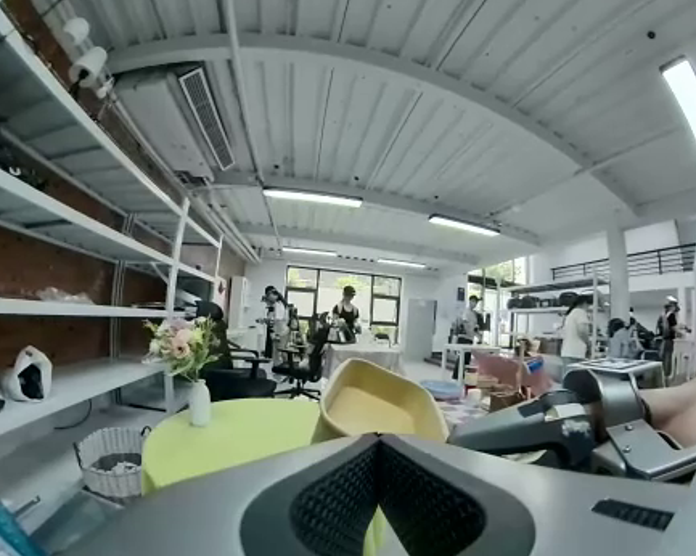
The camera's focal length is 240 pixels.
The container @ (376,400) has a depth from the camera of 0.9 feet.
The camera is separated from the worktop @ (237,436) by 1.8 feet.
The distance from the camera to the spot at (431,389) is 3.8 feet.
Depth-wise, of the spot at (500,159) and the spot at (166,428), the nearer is the spot at (166,428).
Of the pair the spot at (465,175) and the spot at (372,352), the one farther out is the spot at (465,175).
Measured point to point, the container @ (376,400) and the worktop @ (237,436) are 1.7 feet apart.
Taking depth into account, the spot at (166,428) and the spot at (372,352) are 5.9 feet apart.
